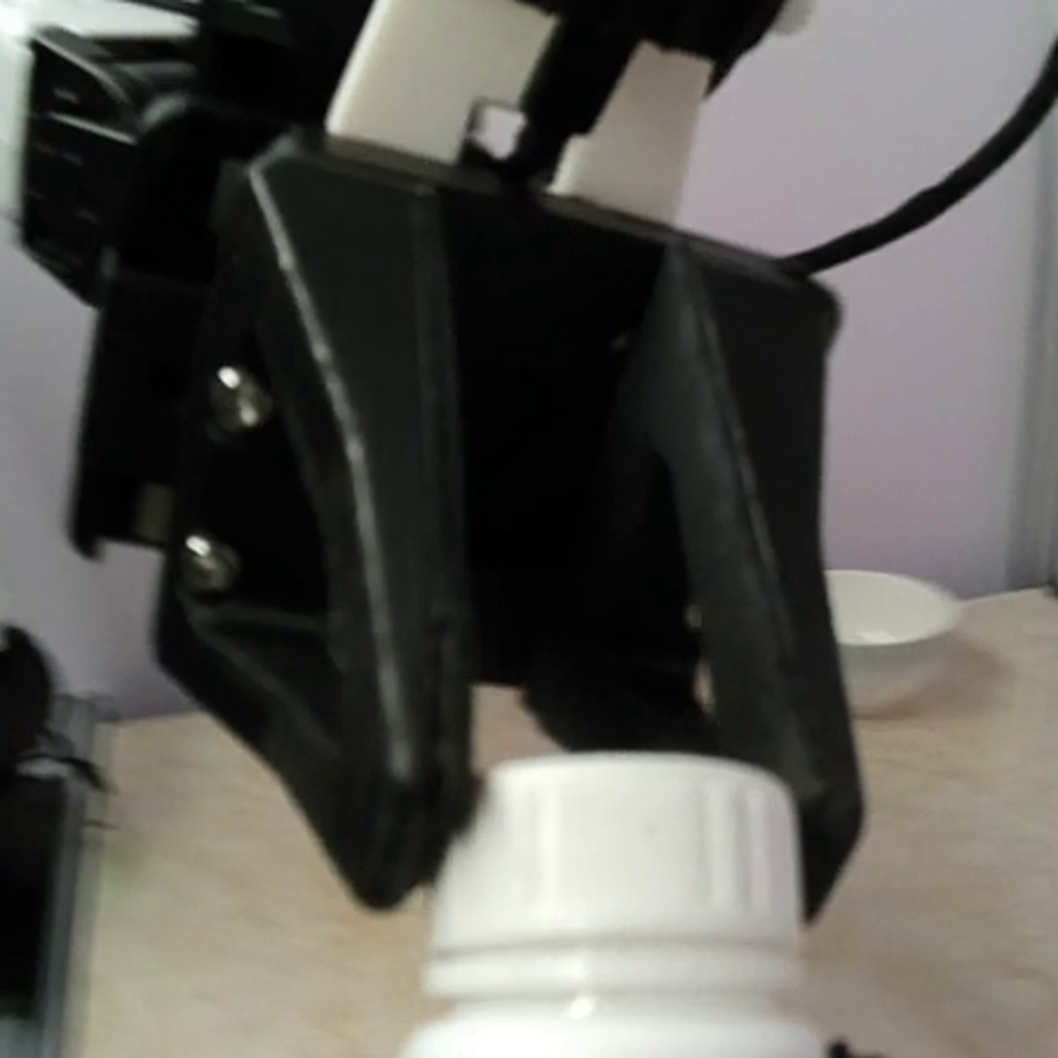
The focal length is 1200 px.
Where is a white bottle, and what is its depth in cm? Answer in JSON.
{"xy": [620, 892], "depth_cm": 7.7}
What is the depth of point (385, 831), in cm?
8.4
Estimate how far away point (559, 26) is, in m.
0.145
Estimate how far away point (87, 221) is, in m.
0.249
